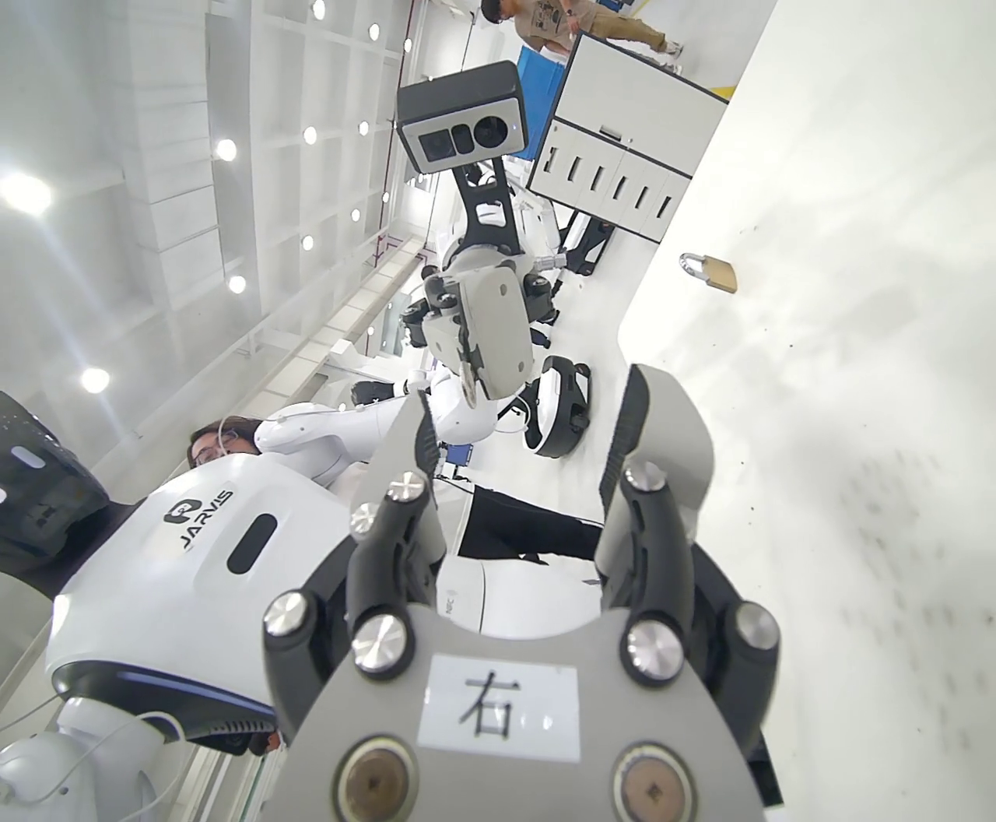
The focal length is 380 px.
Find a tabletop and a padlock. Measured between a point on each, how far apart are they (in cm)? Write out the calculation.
Tabletop: pixel (856, 235), depth ≈ 26.9 cm
Padlock: pixel (710, 274), depth ≈ 39.4 cm
Difference in the image plane ≈ 4.6 cm
Depth difference = 39.4 − 26.9 = 12.5 cm
Distance = √(difference in the image plane² + depth difference²) = √(4.6² + 12.5²) = 13.3 cm
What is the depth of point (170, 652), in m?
0.300
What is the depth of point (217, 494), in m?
0.389
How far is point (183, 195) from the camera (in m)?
3.232
